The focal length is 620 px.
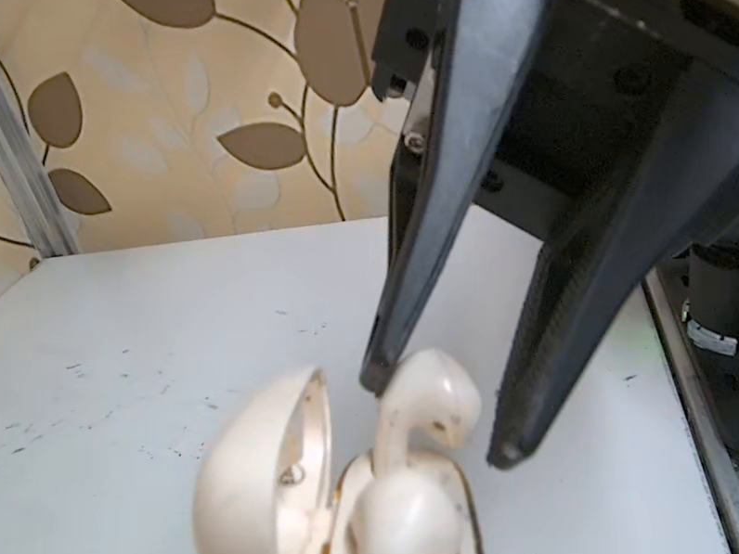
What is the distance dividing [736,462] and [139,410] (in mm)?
423

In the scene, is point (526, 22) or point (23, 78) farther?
point (23, 78)

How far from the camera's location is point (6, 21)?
75.5 cm

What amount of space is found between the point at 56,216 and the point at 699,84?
88.5cm

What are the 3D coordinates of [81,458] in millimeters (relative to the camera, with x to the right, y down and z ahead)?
(-211, 125, 474)

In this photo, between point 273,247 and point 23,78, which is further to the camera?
point 23,78

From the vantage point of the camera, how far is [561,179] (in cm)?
15.8

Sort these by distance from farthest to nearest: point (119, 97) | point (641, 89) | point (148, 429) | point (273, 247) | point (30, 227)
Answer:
1. point (30, 227)
2. point (119, 97)
3. point (273, 247)
4. point (148, 429)
5. point (641, 89)

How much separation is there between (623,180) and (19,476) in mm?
497

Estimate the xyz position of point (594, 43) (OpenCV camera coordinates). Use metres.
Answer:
(0.047, -0.045, 0.126)

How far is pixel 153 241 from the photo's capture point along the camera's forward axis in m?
0.872

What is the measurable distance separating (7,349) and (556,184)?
0.644 meters

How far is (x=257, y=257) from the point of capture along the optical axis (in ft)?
2.260

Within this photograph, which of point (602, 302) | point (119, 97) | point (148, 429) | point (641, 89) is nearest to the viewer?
point (602, 302)

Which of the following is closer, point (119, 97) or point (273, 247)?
point (273, 247)

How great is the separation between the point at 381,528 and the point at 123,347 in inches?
22.28

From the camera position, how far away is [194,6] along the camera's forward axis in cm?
70.4

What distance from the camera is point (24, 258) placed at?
83.4 cm

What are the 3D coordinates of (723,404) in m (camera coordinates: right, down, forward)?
(0.209, 0.070, 0.355)

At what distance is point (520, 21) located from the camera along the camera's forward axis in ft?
0.384

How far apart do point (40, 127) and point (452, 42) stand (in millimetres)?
835

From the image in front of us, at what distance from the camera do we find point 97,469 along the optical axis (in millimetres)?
462

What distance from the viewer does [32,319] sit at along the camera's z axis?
0.693 meters
